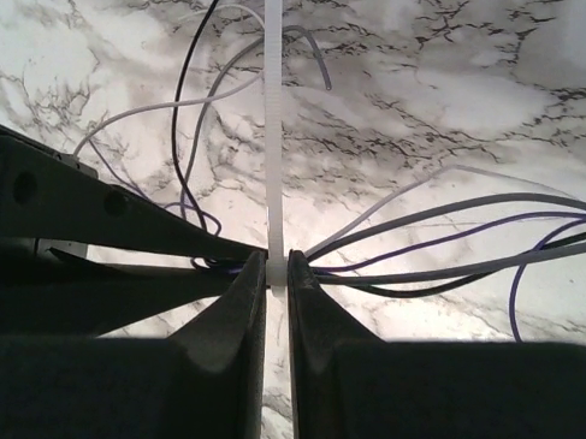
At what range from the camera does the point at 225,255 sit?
0.172 m

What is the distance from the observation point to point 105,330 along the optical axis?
0.140 meters

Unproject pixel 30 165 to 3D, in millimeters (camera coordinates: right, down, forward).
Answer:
(-62, -13, 110)

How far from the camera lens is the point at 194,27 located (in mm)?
281

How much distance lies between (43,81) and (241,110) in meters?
0.211

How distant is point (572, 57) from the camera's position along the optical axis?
7.13 inches

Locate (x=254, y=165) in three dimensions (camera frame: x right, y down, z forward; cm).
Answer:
(-2.3, -3.2, 27.9)

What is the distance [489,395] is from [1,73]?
494 millimetres

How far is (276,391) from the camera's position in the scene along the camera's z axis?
97 millimetres

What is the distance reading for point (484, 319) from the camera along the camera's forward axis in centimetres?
22.4

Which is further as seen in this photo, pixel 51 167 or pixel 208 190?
pixel 208 190

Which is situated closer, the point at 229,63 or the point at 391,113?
the point at 391,113

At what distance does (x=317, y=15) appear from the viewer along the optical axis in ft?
0.773

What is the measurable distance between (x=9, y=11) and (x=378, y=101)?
0.345 meters

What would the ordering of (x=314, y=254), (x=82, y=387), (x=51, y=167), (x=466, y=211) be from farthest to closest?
(x=314, y=254), (x=466, y=211), (x=51, y=167), (x=82, y=387)

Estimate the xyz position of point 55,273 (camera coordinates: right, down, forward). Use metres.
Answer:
(-0.069, 0.016, 0.136)

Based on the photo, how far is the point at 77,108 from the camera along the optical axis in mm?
364

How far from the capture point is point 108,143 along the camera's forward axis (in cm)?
35.2

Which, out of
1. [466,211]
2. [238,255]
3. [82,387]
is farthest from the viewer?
[466,211]

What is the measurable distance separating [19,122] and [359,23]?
33.8 centimetres

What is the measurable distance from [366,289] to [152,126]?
0.596ft

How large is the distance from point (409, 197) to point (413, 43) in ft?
0.236
